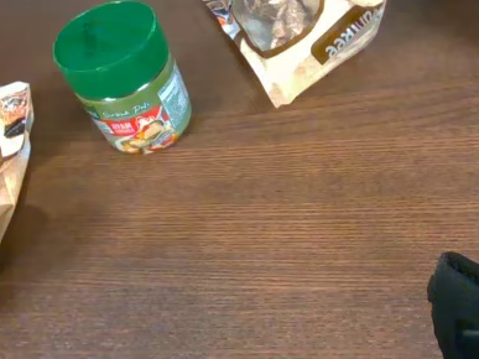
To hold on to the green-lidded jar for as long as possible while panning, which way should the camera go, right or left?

left

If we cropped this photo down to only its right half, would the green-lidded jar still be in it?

no

